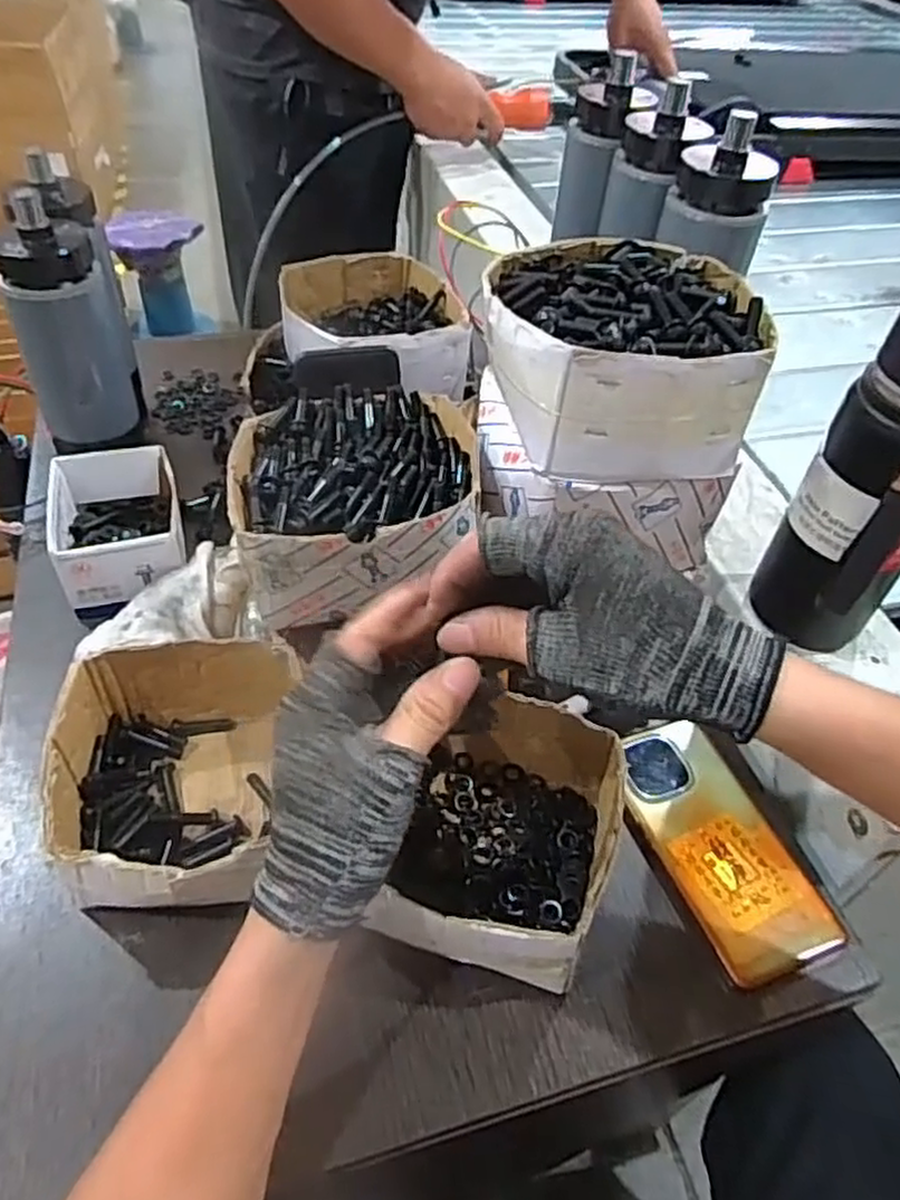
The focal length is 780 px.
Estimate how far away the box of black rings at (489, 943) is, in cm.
44.3
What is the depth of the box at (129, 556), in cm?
60.7
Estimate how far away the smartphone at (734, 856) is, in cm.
47.6
